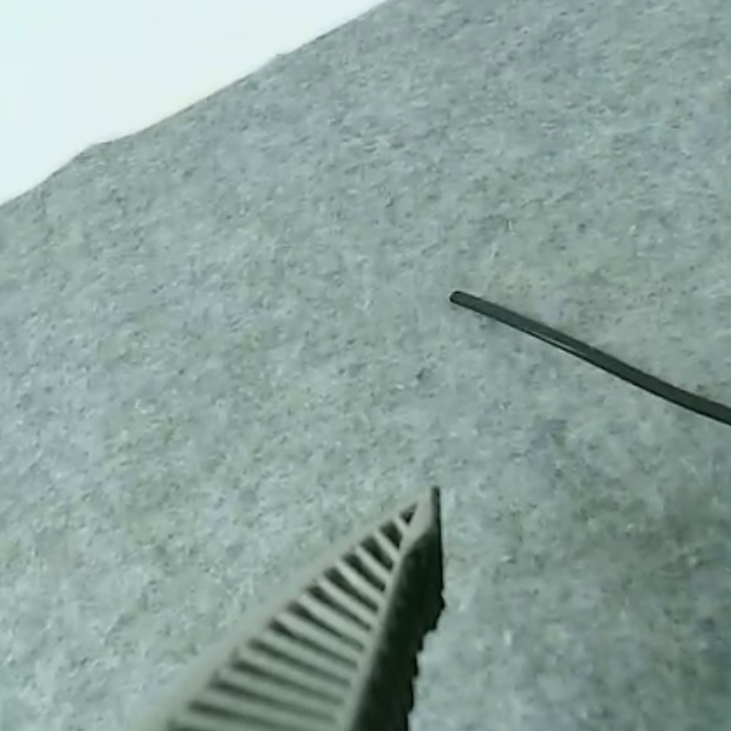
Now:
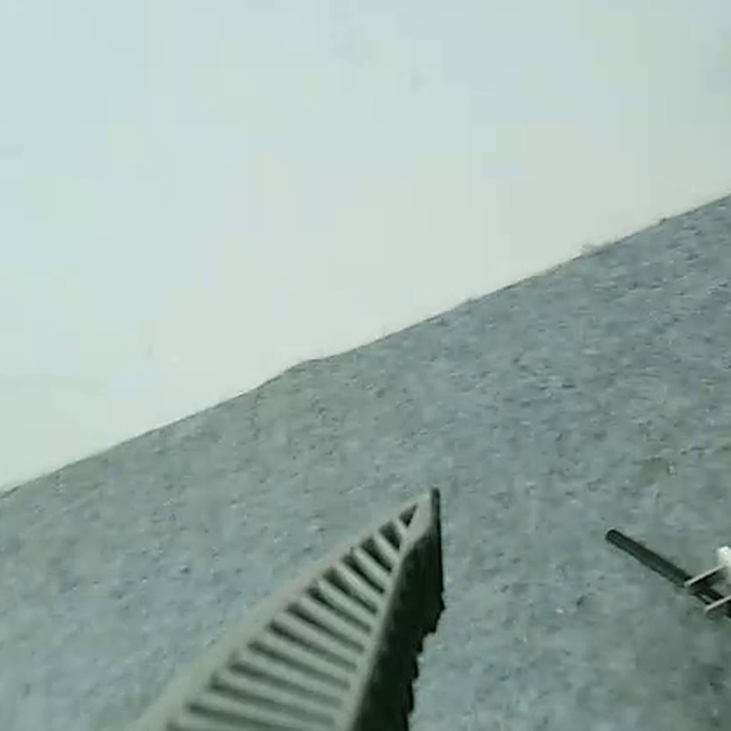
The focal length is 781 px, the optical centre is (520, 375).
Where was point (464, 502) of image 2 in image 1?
[292, 286]
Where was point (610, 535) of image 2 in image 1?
[454, 297]
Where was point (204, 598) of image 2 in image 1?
[14, 420]
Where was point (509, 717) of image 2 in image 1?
[354, 496]
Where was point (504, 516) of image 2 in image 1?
[336, 296]
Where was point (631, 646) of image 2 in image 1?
[474, 411]
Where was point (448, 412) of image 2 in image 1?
[266, 188]
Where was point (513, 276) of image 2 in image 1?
[326, 23]
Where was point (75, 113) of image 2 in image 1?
out of view
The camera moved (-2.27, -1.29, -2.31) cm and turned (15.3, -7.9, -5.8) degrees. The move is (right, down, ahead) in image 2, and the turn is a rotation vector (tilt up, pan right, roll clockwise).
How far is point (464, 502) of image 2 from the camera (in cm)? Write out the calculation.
Same point in image 1: (292, 286)
Lens distortion: small
With the camera's turn undone = (292, 286) rotated by (-15.3, 7.9, 5.8) degrees = (404, 479)
Disparity in x = 404 − 464 = -60 px
Pixels from centre = 404 − 520 = -116 px
Depth = (focal length × move right − pixels from centre × move ahead) ÷ disparity = (781 × (-2.27) − (-116) × (-2.31)) ÷ (-60) = (-1772.87 − 267.96) ÷ (-60) = -2040.83 ÷ (-60) = 34.0 cm
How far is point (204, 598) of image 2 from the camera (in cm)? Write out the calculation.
Same point in image 1: (14, 420)
Lens distortion: small
With the camera's turn undone = (14, 420) rotated by (-15.3, 7.9, 5.8) degrees = (126, 580)
Disparity in x = 126 − 204 = -78 px
Pixels from centre = 126 − 520 = -394 px
Depth = (focal length × move right − pixels from centre × move ahead) ÷ disparity = (781 × (-2.27) − (-394) × (-2.31)) ÷ (-78) = (-1772.87 − 910.14) ÷ (-78) = -2683.01 ÷ (-78) = 34.4 cm
